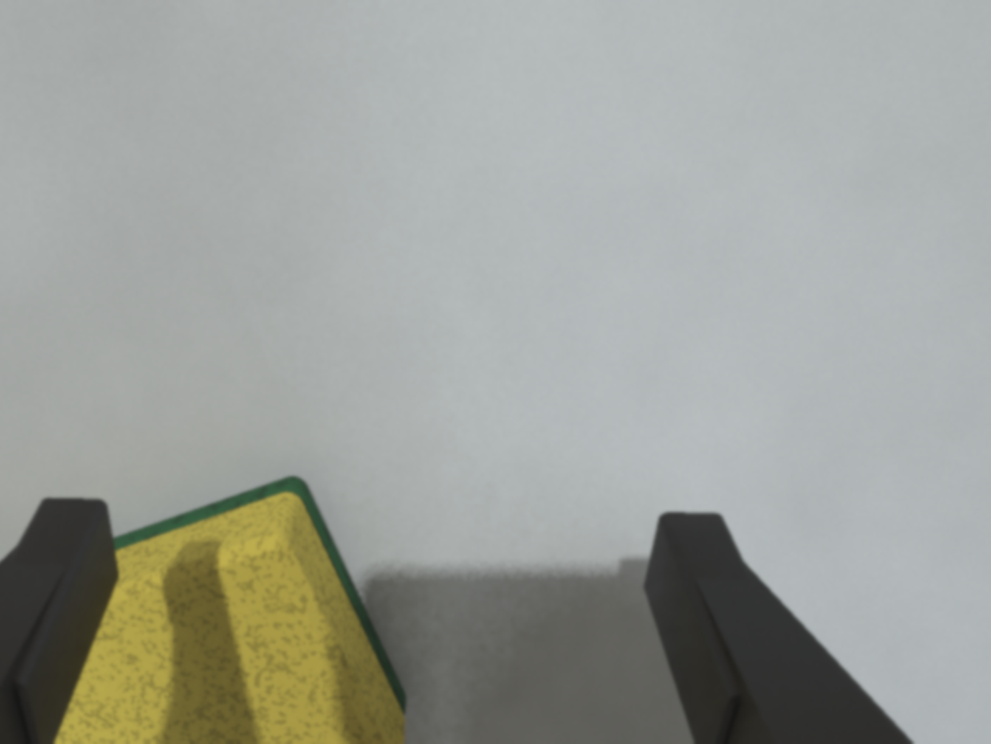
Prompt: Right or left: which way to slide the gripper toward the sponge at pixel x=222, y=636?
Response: left

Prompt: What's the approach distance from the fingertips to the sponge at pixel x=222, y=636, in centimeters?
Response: 2.4cm

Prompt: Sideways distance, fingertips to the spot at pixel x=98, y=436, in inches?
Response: 2.2in to the left

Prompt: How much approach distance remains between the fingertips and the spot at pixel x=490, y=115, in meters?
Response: 0.063m

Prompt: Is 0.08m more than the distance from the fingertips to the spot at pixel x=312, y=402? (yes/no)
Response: yes

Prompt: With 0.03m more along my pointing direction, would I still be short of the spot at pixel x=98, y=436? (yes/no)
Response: yes

